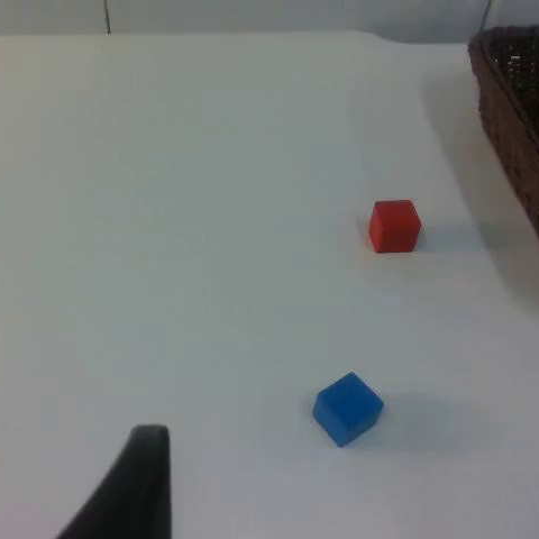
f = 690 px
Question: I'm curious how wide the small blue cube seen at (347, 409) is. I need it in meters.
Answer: 0.037 meters

